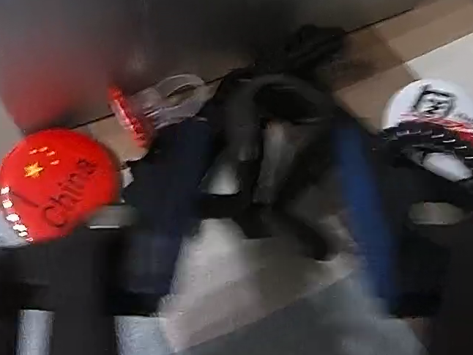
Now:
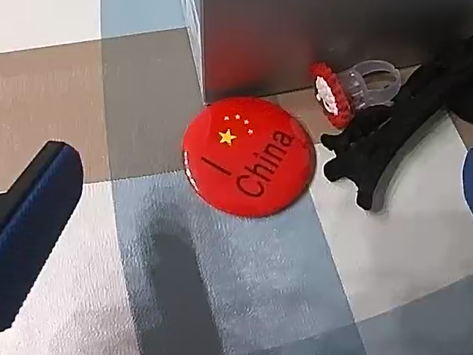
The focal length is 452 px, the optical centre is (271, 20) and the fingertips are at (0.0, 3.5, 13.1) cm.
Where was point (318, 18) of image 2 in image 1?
[105, 39]
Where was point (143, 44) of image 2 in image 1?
out of view
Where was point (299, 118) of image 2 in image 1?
[109, 145]
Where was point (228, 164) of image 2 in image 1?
[34, 196]
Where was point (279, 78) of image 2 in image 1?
[85, 107]
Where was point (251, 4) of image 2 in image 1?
[22, 36]
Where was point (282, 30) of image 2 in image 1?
[69, 57]
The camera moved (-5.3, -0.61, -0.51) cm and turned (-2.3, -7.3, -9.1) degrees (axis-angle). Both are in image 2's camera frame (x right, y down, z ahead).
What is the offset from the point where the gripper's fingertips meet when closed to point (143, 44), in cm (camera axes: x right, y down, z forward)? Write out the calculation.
In image 1: out of view, so can't triangulate
Estimated depth ≈ 17.7 cm
Right of the camera ≈ -5.2 cm
Down from the camera ≈ 1.0 cm
Offset = (right, down, depth) − fingertips = (-5.2, 1.0, 17.7) − (0.0, 3.5, 13.1) = (-5.2, -2.5, 4.6) cm
Would the fingertips close on that exact spot? no
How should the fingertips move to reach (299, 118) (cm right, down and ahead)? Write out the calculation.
In image 1: (109, 145)
Lens distortion: too large to triangulate
Estimated depth ≈ 16.0 cm
Right of the camera = (x − centre x) × depth ÷ focal length = (299 − 271) × 16.0 ÷ 452 = 1.0 cm
Down from the camera = (y − centre y) × depth ÷ focal length = (118 − 20) × 16.0 ÷ 452 = 3.5 cm
Offset = (right, down, depth) − fingertips = (1.0, 3.5, 16.0) − (0.0, 3.5, 13.1) = (1.0, 0.0, 2.9) cm
Would the fingertips close on that exact spot? no
